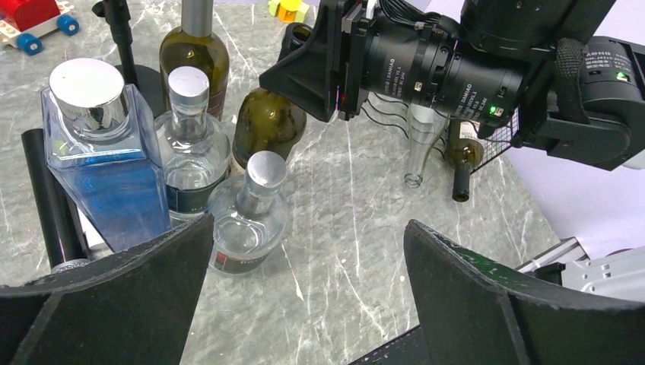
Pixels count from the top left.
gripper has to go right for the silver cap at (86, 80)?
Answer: No
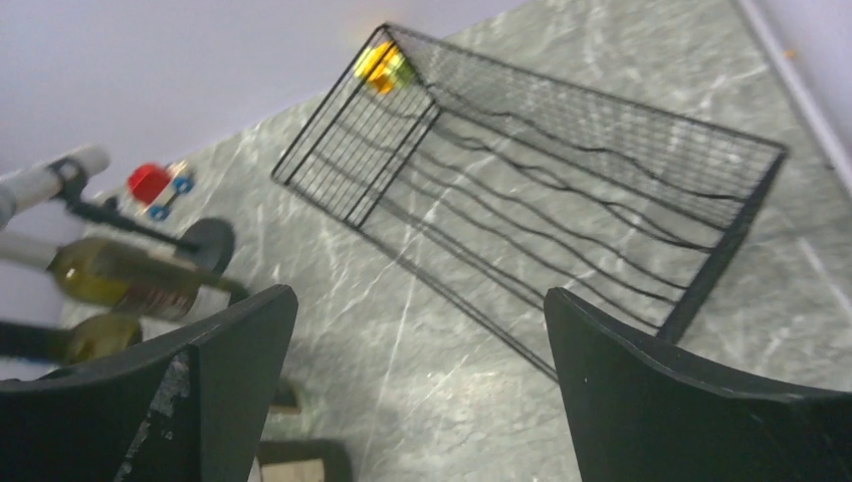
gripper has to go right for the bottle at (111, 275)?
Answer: No
